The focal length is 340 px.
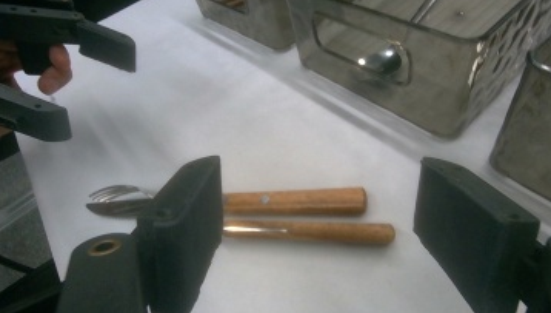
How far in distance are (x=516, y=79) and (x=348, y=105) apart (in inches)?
4.69

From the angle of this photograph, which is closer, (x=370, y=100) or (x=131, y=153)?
(x=370, y=100)

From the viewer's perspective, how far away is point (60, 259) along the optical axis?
0.759 feet

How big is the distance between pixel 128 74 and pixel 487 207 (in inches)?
14.35

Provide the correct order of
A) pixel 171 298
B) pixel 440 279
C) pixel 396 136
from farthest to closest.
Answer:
pixel 396 136
pixel 440 279
pixel 171 298

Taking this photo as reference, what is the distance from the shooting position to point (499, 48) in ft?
0.579

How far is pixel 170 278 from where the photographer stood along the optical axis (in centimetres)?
6.7

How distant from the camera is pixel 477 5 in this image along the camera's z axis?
29.3cm

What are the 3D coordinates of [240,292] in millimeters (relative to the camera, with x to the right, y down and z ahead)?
(-19, 76, 188)

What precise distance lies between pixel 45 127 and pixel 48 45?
0.322 ft

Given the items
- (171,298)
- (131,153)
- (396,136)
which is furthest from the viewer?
(131,153)

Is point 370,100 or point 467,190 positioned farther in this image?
point 370,100

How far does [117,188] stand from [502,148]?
0.259 meters

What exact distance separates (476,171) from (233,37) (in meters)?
0.267

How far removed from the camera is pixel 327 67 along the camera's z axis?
266 millimetres

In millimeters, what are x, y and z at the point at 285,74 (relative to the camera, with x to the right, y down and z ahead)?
(9, -72, 297)

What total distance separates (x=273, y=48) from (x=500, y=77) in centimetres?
19.4

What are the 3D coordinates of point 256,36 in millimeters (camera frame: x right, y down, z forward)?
(-19, -119, 331)

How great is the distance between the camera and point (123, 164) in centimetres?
27.4

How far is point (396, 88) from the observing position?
0.217 m

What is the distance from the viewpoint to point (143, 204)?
239 millimetres

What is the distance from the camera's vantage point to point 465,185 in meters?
0.078

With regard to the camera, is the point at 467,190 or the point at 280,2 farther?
the point at 280,2
